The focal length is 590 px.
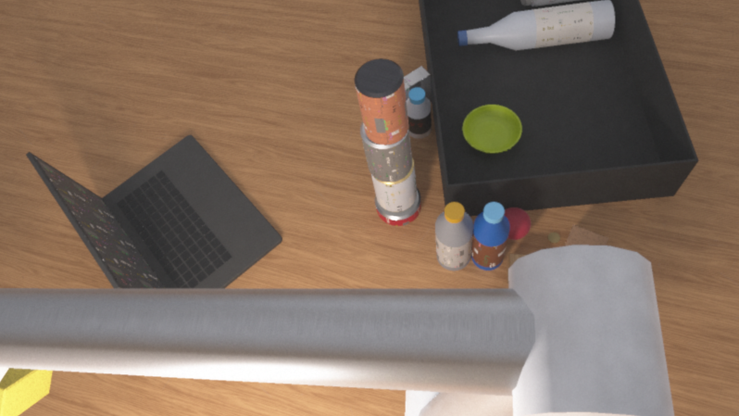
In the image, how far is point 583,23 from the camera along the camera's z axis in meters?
1.178

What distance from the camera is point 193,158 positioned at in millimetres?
1211

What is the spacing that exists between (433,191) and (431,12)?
453mm

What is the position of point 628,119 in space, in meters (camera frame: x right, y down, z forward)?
(0.493, -0.170, 1.143)

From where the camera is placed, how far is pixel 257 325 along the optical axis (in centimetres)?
40.4

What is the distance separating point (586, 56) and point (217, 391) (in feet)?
3.147

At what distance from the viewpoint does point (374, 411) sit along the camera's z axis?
0.957 metres

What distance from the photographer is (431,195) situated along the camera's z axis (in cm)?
112.1

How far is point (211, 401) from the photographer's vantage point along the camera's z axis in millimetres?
994

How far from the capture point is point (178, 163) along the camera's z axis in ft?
3.969

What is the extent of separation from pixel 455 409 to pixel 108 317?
0.321 metres

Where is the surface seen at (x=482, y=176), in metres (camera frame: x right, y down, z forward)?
(0.211, -0.059, 1.124)

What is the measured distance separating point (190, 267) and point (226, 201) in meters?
0.145

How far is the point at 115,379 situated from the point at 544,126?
91.6cm

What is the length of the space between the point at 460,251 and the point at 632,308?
635 mm

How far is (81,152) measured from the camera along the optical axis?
49.93 inches

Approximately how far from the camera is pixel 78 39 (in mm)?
1429

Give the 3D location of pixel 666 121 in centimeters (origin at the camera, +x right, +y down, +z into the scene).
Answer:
(52.0, -15.1, 105.3)
